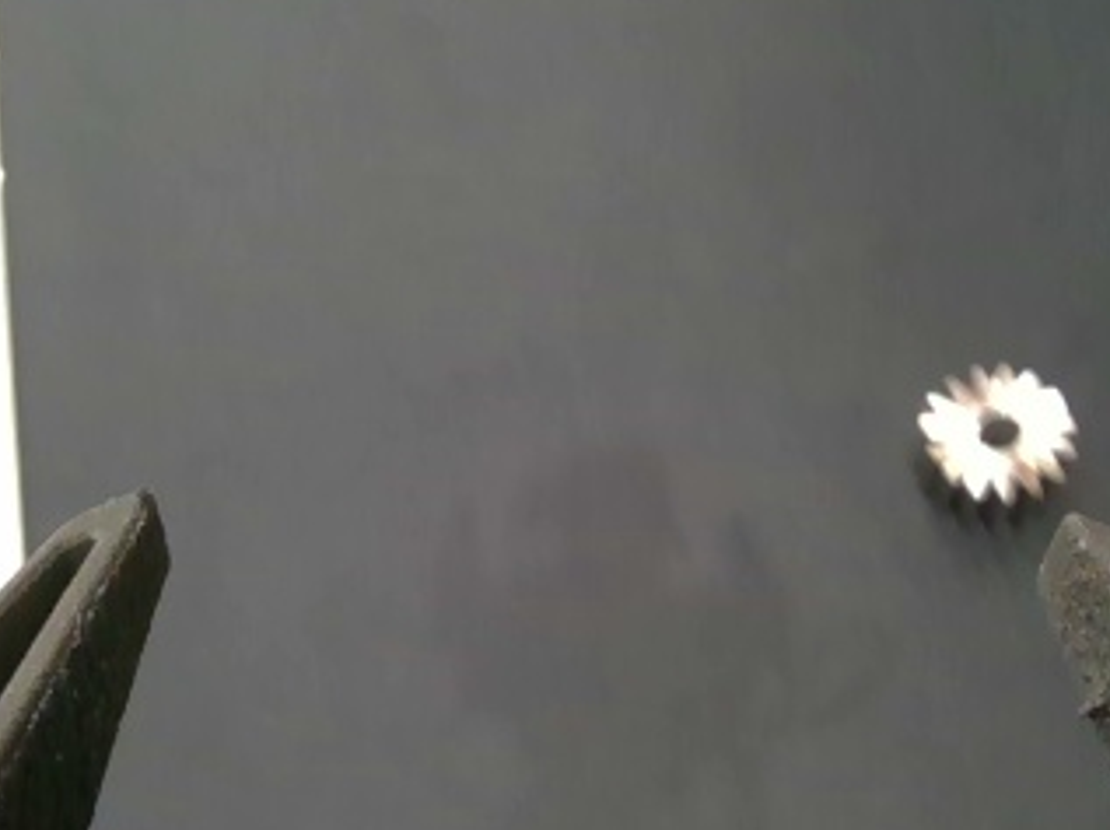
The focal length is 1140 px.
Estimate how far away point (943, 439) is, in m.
0.41
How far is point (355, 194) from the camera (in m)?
0.53
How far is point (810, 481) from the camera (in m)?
0.44
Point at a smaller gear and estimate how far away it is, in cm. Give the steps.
Position in the image: (996, 425)
Edges: (932, 461), (1066, 408)
Span in the image = √((1066 − 932)² + (461 − 408)²) = 144 px
Actual span ≈ 5.1 cm
Depth = focal length × actual span ÷ span in the image = 1140 × 5.1 ÷ 144 = 40.4 cm
